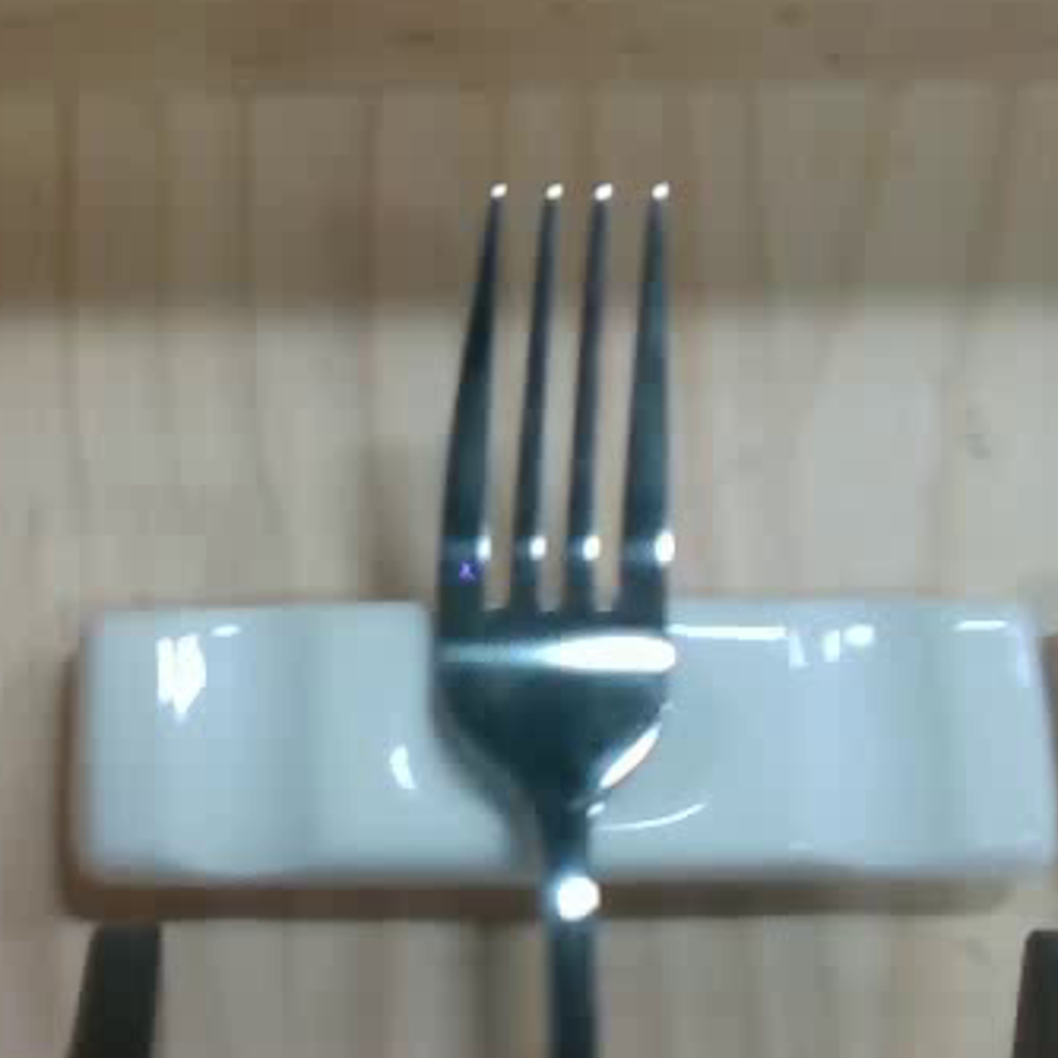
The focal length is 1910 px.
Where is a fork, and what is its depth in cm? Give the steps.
Pixel: (549, 685)
Edge pixels: (457, 736), (654, 736)
Apparent span = 654 - 457 = 197 px
Physical span: about 2.3 cm
Depth = focal length * physical span / apparent span = 1910 * 2.3 / 197 = 22.3 cm
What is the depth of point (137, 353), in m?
0.255
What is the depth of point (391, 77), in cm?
26.1
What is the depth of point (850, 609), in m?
0.231
